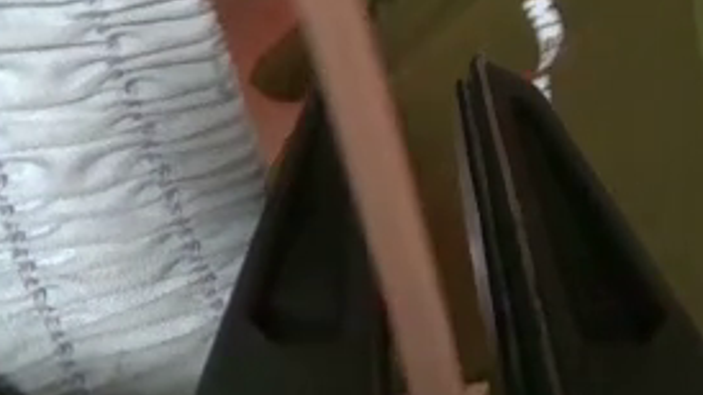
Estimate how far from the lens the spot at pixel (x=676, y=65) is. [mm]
Roughly 414 mm.
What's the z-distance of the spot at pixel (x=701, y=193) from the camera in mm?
395 mm from the camera.
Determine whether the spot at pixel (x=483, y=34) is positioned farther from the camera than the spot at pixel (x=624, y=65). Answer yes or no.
yes
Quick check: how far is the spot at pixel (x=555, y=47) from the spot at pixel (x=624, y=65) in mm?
Roughly 59 mm.
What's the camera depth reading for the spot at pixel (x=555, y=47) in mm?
The depth is 494 mm.
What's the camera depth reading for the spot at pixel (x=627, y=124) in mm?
Roughly 437 mm from the viewpoint.
